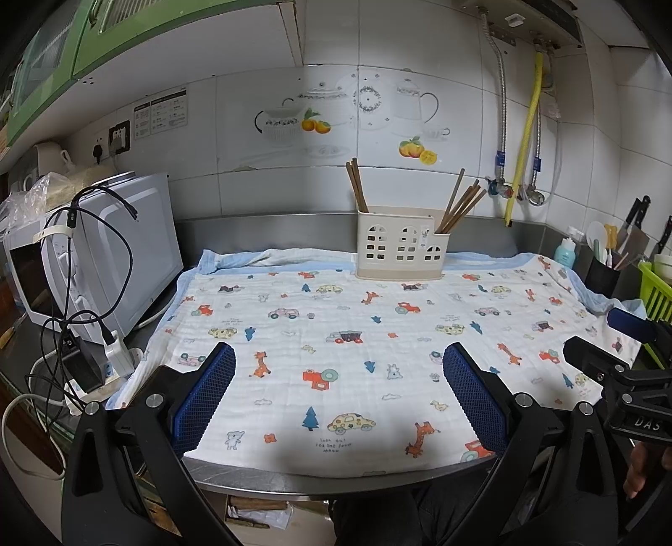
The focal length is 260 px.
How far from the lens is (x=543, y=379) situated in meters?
0.272

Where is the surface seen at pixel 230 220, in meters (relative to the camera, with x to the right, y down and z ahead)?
(-0.257, -0.121, 0.568)

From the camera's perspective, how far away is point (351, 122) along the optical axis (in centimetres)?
51.5

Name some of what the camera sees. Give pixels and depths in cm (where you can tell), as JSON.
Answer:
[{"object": "patterned cloth", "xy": [378, 336], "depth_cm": 38.5}, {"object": "cream utensil holder", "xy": [401, 248], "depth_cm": 51.0}, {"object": "white microwave", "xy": [105, 252]}]

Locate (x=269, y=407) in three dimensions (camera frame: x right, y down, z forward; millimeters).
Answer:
(-81, 159, 266)

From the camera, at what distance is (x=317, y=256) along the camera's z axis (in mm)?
599

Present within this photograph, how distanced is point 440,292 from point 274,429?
395 millimetres

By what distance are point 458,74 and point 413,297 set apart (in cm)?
57.0

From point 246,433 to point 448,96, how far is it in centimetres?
75.7

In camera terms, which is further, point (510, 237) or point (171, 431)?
point (510, 237)

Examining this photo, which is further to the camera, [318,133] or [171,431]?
[318,133]

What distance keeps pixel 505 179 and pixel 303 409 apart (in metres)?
0.737

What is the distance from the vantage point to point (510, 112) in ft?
1.628

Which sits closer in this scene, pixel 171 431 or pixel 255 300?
pixel 171 431

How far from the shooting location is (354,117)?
510mm

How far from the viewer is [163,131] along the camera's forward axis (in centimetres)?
46.3

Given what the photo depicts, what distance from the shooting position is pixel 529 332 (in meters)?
0.371

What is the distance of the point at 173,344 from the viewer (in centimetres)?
33.6
